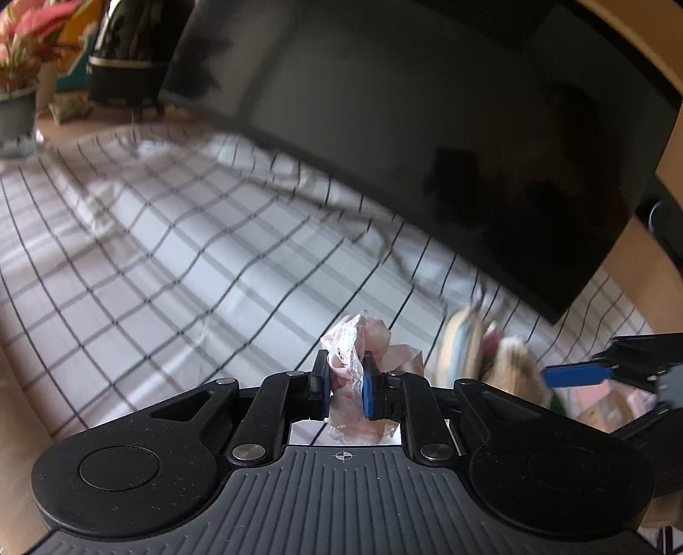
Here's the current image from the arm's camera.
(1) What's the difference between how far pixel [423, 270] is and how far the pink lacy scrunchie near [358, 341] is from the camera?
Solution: 31.0 centimeters
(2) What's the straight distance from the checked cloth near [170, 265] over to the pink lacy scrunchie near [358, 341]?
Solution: 23.2 centimeters
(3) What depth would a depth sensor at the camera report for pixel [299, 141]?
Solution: 38.1 centimeters
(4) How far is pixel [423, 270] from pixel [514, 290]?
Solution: 13.3 centimeters
